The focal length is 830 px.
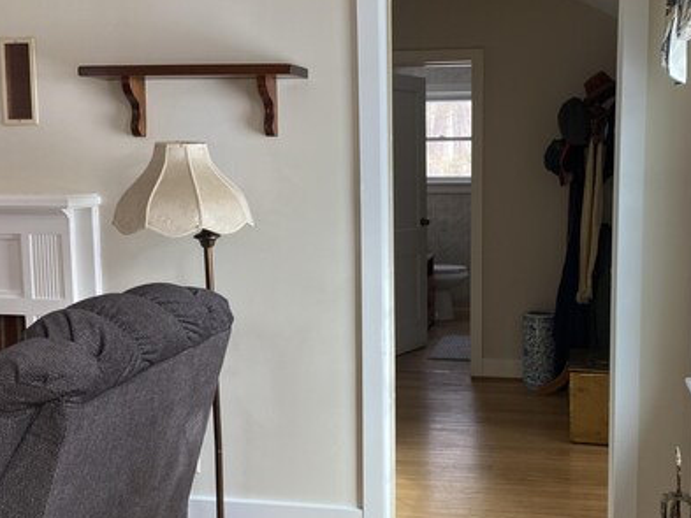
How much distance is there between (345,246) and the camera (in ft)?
9.14

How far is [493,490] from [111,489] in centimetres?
194

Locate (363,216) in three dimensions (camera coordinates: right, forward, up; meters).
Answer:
(0.06, 2.74, 0.14)

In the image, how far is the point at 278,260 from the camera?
285 centimetres

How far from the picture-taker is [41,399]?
1.51 m

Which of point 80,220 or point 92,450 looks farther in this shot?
point 80,220

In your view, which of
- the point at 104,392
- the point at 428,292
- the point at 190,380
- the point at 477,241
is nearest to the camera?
the point at 104,392

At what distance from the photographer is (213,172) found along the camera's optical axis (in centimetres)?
257

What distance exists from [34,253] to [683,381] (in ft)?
7.11

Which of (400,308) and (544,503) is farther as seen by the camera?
(400,308)

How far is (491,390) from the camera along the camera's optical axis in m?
4.70

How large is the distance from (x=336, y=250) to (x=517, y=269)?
227 cm

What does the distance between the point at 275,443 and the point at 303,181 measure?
924mm

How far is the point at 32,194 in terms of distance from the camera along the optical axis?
301 centimetres

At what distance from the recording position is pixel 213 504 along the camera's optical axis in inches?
119

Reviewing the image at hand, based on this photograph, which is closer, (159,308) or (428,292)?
(159,308)

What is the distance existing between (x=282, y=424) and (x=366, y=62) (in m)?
1.27

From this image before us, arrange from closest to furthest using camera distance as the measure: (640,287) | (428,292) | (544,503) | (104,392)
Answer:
(104,392), (640,287), (544,503), (428,292)

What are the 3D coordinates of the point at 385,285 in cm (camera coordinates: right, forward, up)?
(14, 278, -9)

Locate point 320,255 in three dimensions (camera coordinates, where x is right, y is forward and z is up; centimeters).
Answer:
(-8, 281, 1)

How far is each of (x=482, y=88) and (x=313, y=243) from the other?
91.5 inches

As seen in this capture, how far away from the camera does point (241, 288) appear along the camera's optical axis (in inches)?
114

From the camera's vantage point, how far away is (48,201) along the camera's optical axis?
2790mm
